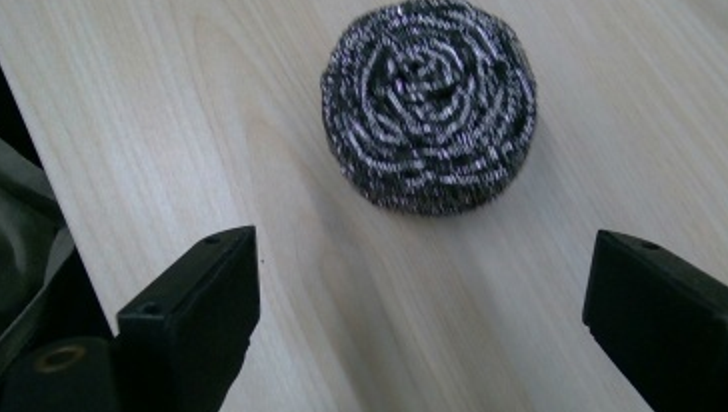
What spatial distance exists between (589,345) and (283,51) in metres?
0.14

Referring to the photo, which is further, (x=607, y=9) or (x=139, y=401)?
(x=607, y=9)

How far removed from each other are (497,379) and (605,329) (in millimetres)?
54

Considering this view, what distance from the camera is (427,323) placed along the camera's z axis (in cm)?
13.5

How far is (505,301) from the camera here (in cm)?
13.5

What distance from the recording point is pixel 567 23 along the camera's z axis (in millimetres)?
150

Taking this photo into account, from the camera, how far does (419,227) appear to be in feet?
0.46

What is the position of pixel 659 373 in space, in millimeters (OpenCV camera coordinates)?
(51, 29, 71)

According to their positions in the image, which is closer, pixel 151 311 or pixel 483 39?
pixel 151 311

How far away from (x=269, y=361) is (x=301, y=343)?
11 millimetres

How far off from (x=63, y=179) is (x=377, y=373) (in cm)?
12.1

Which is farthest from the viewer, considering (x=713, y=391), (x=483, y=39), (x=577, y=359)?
(x=577, y=359)

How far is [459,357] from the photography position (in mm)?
133

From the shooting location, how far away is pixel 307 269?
0.458ft

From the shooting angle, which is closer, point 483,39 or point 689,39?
point 483,39

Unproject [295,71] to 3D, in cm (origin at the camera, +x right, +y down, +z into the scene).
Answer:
(-2.3, -4.6, 15.1)

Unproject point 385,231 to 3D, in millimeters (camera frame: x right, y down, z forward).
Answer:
(7, 8, 141)

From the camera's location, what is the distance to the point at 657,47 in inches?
5.78

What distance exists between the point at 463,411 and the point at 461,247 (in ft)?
0.17

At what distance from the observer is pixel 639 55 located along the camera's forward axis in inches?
5.77

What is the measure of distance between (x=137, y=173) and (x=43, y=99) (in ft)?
0.14

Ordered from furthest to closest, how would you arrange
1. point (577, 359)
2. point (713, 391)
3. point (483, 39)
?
1. point (577, 359)
2. point (483, 39)
3. point (713, 391)

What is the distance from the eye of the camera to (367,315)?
136mm
